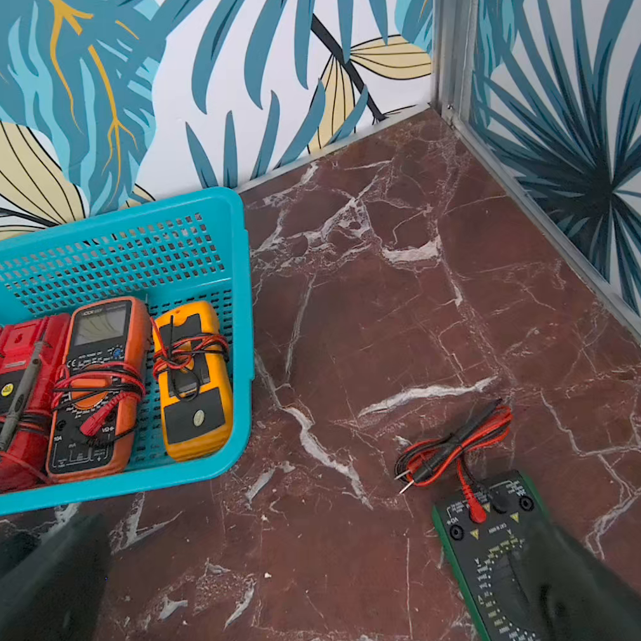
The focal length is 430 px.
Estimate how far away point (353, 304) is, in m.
0.46
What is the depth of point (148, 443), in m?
0.43
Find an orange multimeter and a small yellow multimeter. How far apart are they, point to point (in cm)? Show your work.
Orange multimeter: at (99, 386), depth ~ 41.4 cm
Small yellow multimeter: at (188, 343), depth ~ 42.6 cm
Gap across the image ~ 9.1 cm
Depth gap = 42.6 - 41.4 = 1.2 cm
Distance = sqrt(gap across the image**2 + depth gap**2) = sqrt(9.1**2 + 1.2**2) = 9.2 cm
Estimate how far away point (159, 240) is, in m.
0.47
